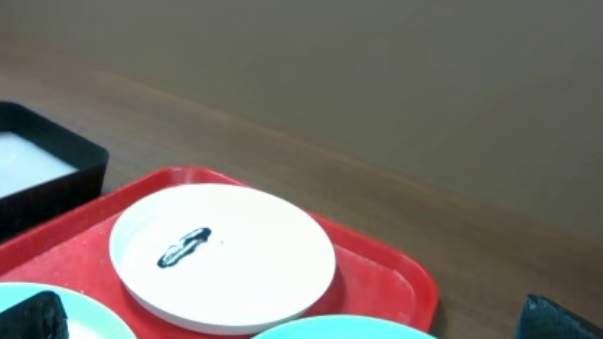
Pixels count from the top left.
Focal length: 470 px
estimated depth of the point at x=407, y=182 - 609 mm
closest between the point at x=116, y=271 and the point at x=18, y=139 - the point at x=116, y=271
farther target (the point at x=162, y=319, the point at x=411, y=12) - the point at x=411, y=12
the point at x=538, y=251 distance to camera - 524 mm
